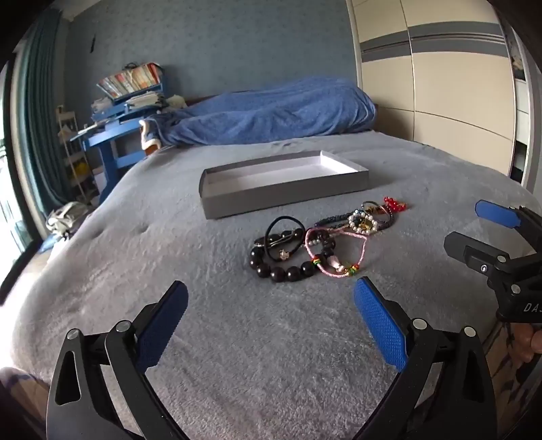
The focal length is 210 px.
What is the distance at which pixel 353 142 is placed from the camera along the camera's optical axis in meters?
0.806

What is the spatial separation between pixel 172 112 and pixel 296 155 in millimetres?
1178

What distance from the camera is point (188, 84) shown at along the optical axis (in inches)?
57.20

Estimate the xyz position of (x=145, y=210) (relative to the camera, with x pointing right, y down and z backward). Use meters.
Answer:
(-0.251, -0.026, -0.362)

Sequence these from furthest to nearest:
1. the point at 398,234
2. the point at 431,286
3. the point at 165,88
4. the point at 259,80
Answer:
1. the point at 259,80
2. the point at 165,88
3. the point at 398,234
4. the point at 431,286

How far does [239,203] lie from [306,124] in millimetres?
933

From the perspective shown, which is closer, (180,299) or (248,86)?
(180,299)

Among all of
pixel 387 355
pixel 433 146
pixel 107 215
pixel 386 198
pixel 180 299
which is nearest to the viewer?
pixel 387 355

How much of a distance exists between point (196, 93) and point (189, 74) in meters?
0.203

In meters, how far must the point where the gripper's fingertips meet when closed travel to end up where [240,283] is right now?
0.069

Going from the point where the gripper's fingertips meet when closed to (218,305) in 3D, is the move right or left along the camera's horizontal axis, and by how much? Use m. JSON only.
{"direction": "left", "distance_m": 0.045}

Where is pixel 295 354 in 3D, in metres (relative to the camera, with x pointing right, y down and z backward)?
(0.017, 0.088, -0.119)

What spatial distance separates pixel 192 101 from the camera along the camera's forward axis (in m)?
1.516

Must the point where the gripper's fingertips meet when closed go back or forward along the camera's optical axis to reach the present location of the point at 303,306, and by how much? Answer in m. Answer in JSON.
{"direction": "forward", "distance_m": 0.027}

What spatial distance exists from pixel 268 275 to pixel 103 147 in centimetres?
203.5

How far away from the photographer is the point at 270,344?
129 mm

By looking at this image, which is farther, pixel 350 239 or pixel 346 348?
pixel 350 239

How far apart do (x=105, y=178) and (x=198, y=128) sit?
1242mm

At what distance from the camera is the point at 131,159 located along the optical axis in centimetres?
154.9

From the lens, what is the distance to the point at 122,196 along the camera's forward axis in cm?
44.1

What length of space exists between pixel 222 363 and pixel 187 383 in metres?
0.030

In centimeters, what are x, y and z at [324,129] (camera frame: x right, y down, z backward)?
(28.8, -51.4, -103.3)

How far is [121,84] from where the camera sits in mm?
1123

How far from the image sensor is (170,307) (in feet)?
0.284

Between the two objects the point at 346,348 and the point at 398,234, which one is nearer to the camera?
the point at 346,348

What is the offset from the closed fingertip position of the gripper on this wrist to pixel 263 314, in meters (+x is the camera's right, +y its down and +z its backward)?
(-0.006, 0.037, -0.024)

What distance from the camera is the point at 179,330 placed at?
0.142 meters
